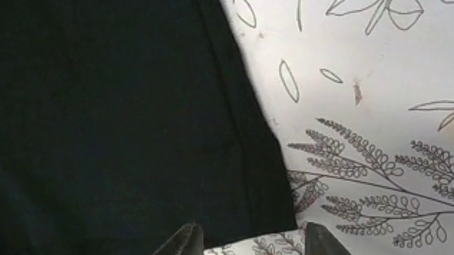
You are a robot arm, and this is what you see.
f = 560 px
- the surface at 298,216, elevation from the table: 0.0 inches
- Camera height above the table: 5.9 inches
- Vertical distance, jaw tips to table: 1.4 inches
